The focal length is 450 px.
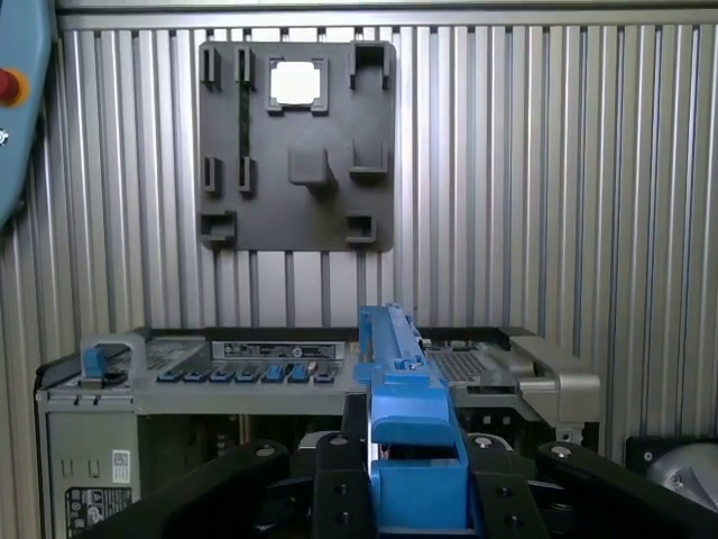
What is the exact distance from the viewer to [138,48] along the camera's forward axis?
0.47 meters

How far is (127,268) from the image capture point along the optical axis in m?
0.48

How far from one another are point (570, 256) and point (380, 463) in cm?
44.9

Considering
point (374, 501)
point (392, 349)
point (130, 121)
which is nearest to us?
point (374, 501)

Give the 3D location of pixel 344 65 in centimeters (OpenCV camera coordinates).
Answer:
(-1.4, -22.0, 46.4)

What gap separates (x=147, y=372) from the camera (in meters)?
0.36

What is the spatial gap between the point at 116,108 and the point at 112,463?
35.9 centimetres

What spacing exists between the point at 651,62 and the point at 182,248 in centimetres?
54.8

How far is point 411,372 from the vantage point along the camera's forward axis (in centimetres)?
12.6

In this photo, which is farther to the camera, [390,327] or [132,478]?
[132,478]

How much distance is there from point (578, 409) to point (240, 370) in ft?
0.95

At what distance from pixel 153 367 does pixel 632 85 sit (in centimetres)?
56.2

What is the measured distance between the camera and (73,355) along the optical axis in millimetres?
358

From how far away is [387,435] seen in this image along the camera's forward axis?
105 mm

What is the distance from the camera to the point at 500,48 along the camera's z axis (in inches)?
18.77

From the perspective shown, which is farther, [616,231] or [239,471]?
[616,231]

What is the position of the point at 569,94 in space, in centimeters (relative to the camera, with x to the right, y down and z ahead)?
(22.9, -19.6, 47.8)

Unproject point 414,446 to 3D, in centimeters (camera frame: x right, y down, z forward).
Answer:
(1.4, 4.1, 10.7)

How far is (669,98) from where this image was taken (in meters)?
0.48

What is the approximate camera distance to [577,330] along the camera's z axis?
489mm

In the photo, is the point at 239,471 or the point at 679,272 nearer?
the point at 239,471

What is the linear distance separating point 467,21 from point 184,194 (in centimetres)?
35.7

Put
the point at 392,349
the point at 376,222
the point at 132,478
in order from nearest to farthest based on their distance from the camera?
the point at 392,349, the point at 132,478, the point at 376,222
